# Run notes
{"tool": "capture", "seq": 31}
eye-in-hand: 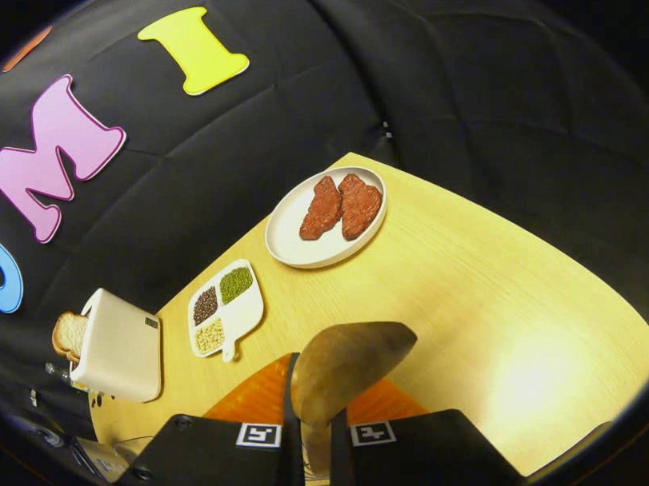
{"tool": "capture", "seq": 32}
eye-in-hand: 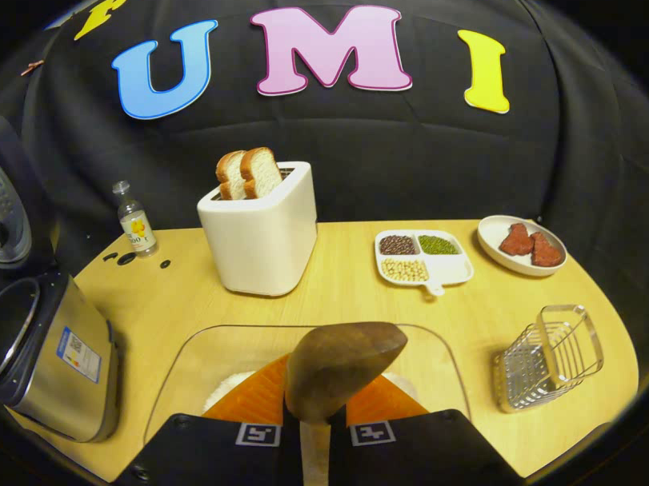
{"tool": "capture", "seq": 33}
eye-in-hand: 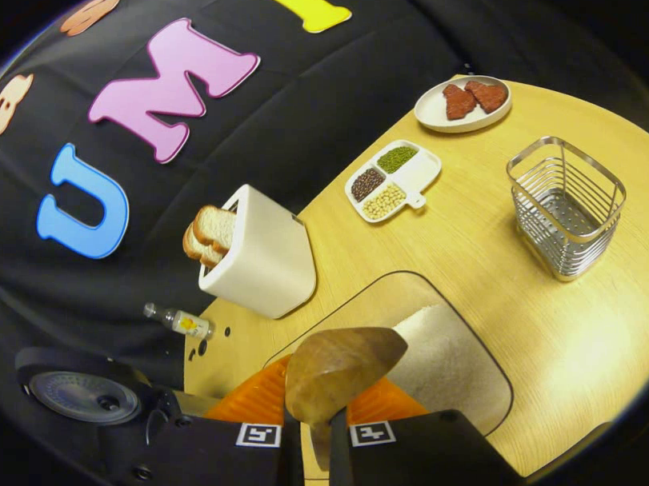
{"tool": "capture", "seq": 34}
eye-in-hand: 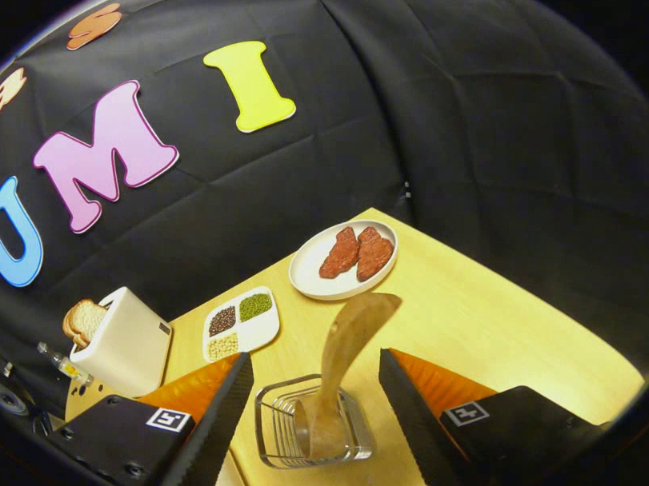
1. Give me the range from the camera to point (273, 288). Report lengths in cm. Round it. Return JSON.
{"answer_cm": 48}
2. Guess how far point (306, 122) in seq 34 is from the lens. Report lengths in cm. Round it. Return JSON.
{"answer_cm": 62}
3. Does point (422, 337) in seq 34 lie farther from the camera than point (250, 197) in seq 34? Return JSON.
{"answer": false}
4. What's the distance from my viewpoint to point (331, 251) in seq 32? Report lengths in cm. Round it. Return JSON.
{"answer_cm": 46}
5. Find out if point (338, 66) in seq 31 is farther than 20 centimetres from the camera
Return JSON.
{"answer": true}
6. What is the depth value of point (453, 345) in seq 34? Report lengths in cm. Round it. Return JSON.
{"answer_cm": 24}
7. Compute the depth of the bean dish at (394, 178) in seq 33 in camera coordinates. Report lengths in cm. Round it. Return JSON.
{"answer_cm": 40}
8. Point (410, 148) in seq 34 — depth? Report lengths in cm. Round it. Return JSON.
{"answer_cm": 74}
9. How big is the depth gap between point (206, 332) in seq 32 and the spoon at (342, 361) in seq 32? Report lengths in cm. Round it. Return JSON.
{"answer_cm": 24}
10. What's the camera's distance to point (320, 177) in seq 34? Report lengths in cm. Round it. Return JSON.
{"answer_cm": 69}
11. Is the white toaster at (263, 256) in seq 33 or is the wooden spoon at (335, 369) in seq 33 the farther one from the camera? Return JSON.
{"answer": "white toaster"}
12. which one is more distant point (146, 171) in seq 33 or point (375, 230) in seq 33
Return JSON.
{"answer": "point (146, 171) in seq 33"}
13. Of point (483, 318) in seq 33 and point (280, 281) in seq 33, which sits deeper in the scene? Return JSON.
{"answer": "point (280, 281) in seq 33"}
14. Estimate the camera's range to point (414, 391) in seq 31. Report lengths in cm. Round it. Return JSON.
{"answer_cm": 18}
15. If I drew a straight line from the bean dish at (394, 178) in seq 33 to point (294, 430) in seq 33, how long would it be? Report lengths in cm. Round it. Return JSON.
{"answer_cm": 40}
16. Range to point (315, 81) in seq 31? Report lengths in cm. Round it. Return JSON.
{"answer_cm": 54}
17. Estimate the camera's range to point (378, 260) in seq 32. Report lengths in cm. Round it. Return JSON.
{"answer_cm": 41}
